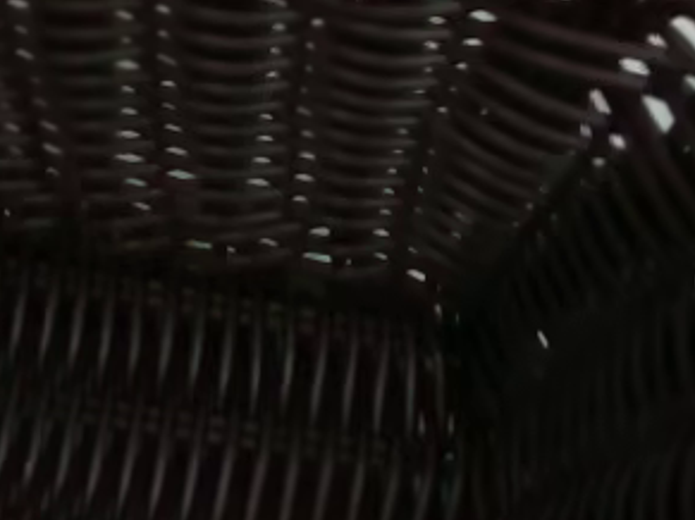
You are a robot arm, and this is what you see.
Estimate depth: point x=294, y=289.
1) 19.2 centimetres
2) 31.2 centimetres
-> 2)
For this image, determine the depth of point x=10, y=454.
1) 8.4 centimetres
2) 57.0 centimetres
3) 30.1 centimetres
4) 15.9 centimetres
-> 3)
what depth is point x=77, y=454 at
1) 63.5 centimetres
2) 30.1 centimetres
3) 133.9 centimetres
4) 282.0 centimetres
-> 2)
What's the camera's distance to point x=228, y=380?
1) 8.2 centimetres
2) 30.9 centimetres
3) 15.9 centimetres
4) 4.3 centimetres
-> 2)
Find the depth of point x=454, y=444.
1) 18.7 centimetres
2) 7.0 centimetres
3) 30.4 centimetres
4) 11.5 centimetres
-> 3)
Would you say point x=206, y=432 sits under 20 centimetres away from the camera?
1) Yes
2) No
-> 2)
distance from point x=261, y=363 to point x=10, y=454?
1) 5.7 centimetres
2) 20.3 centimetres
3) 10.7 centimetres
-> 1)
